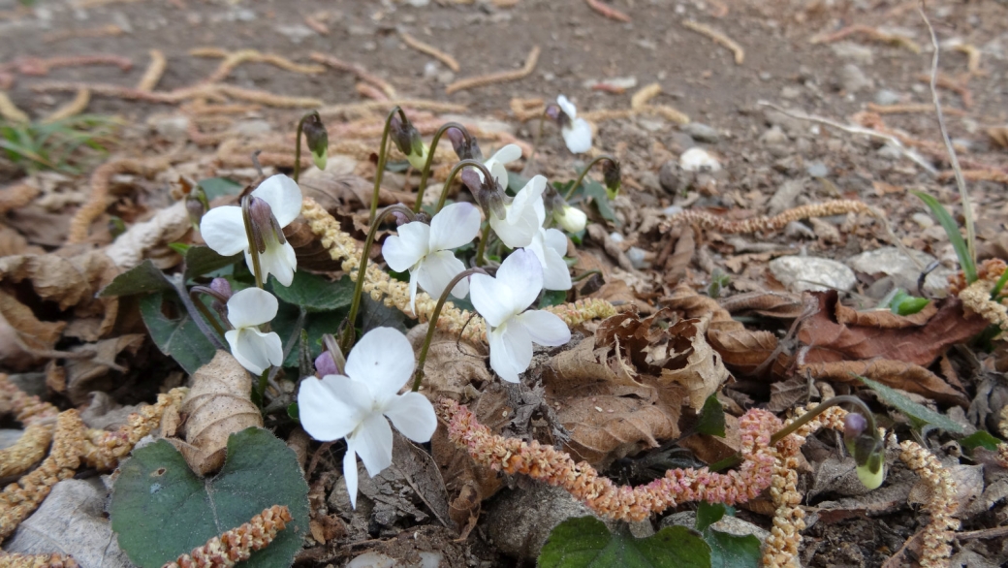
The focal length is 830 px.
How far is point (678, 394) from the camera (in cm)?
11.6
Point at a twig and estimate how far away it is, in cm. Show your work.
Position in the image: (857, 131)
Edges: (760, 101), (935, 170)
Size in the image = √((935 - 760)² + (170 - 101)²) = 188 px
Physical size ≈ 3.8 cm
Distance from the camera = focal length × physical size / size in the image = 830 × 3.8 / 188 = 16.8 cm
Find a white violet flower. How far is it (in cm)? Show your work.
Position in the image: (368, 404)
Edges: (350, 501), (400, 331)
Size in the image = √((400 - 350)² + (501 - 331)²) = 177 px
Physical size ≈ 1.9 cm
Distance from the camera = focal length × physical size / size in the image = 830 × 1.9 / 177 = 8.9 cm
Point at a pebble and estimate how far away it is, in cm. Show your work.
Position in the image: (811, 273)
Edges: (771, 268), (856, 278)
Size in the image = √((856 - 771)² + (278 - 268)²) = 86 px
Physical size ≈ 1.7 cm
Distance from the camera = focal length × physical size / size in the image = 830 × 1.7 / 86 = 16.4 cm
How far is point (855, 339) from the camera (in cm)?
13.3
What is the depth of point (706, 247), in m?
0.170
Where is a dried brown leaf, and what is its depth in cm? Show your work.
Position in the image: (885, 339)
Edges: (799, 337), (986, 325)
Size in the image = √((986 - 799)² + (337 - 325)²) = 187 px
Physical size ≈ 3.0 cm
Distance from the camera = focal length × physical size / size in the image = 830 × 3.0 / 187 = 13.3 cm
